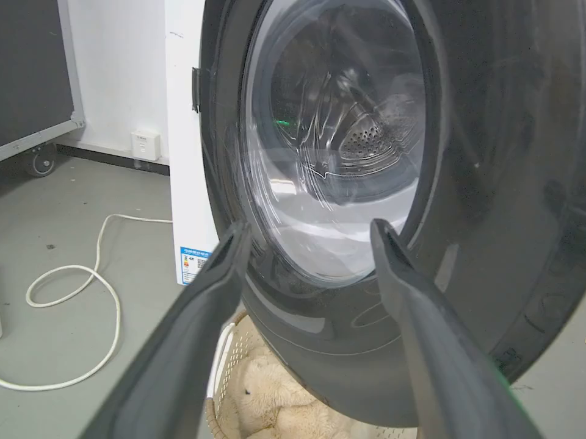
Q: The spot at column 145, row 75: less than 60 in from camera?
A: Yes.
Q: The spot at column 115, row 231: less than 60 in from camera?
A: Yes.
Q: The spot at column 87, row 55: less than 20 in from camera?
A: No.
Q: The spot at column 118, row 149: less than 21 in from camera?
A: No.
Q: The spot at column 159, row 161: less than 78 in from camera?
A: Yes.
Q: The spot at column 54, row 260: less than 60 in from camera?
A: Yes.
